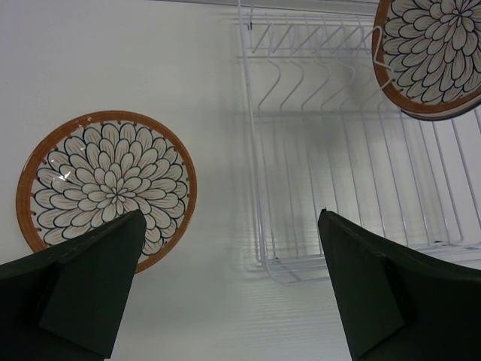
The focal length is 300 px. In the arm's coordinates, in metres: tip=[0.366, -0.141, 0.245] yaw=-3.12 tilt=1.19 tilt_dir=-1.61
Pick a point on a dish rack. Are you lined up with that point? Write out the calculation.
Dish rack: at (301, 150)
Where the gripper would land if lowered vertically: (212, 252)
Offset right in the image: about 0.122 m
Offset up in the image: about 0.140 m
Image right, in the arm's axes = (cos(yaw), sin(yaw)) = (cos(-3.12), sin(-3.12)) = (-1.000, -0.022)
Image up, in the arm's axes = (-sin(yaw), cos(yaw)) = (0.022, -1.000)
Move = offset right * image right + offset up * image up = 0.122 * (-1.000, -0.022) + 0.140 * (0.022, -1.000) = (-0.119, -0.143) m
New position = tip + move = (0.366, -0.141) + (-0.119, -0.143) = (0.247, -0.284) m
Length of the move = sqrt((-0.119)^2 + (-0.143)^2) = 0.186 m
Lined up (within 0.02 m)? 0.186 >= 0.02, so no
